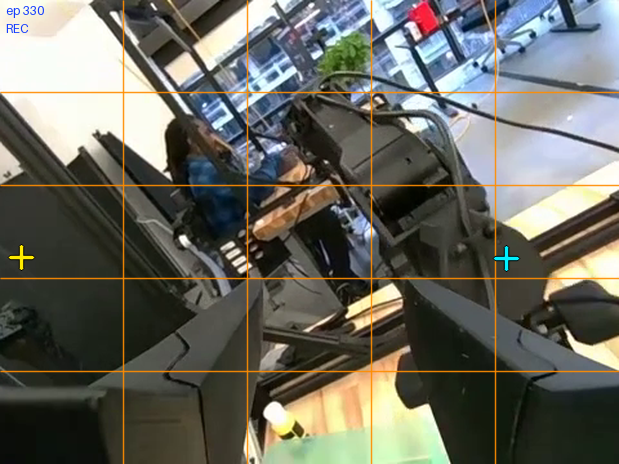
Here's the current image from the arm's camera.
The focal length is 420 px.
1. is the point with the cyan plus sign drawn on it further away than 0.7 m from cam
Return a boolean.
False
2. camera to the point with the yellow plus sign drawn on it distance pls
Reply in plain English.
The point with the yellow plus sign drawn on it appears at a camera distance of 2.71 m.
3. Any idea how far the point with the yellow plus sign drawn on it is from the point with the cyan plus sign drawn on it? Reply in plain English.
A straight line from the point with the yellow plus sign drawn on it to the point with the cyan plus sign drawn on it would be 3.17 m long.
